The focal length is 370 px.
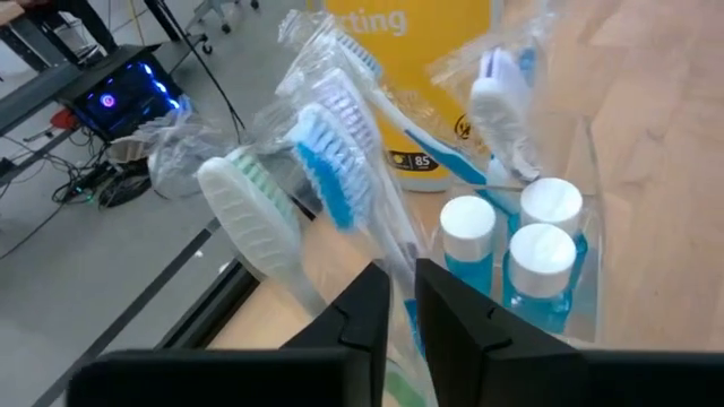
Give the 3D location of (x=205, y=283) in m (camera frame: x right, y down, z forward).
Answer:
(-0.619, 0.295, 1.414)

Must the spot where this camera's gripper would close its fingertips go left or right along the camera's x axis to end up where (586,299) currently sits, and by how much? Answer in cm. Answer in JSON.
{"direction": "right", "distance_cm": 11.6}

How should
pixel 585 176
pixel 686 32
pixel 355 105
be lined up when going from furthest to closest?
pixel 686 32 → pixel 585 176 → pixel 355 105

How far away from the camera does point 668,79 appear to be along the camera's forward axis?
29.0cm

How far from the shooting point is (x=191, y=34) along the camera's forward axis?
306.7 cm

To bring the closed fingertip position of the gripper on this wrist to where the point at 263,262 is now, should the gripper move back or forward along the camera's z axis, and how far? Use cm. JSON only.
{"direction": "back", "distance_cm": 3.2}

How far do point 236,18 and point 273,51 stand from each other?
0.91 meters

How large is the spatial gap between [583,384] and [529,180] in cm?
12.6

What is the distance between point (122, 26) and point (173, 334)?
11.274 feet

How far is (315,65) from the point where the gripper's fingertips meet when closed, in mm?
69

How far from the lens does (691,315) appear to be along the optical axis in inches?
7.39

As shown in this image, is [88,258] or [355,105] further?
[88,258]

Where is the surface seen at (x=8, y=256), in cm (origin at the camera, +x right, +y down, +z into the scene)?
(-188.3, 25.8, 191.6)

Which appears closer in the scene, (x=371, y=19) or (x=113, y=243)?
(x=371, y=19)

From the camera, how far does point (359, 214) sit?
0.334 ft

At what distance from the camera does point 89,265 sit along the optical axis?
1.68m

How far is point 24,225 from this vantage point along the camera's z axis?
2.04 metres

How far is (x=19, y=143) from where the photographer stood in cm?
204.4

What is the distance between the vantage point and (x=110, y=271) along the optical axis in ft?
5.30

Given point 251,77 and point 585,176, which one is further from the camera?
point 251,77

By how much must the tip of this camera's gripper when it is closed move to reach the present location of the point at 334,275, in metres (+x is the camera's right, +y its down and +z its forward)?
(-0.032, 0.030, 0.154)

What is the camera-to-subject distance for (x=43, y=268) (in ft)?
5.79

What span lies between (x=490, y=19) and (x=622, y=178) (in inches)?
5.71

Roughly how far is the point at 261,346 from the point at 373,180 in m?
0.18

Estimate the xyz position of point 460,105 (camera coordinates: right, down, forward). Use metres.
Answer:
(0.056, -0.060, 0.215)

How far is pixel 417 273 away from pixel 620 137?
254 millimetres

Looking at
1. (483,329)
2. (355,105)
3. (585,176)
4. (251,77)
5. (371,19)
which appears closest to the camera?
(483,329)
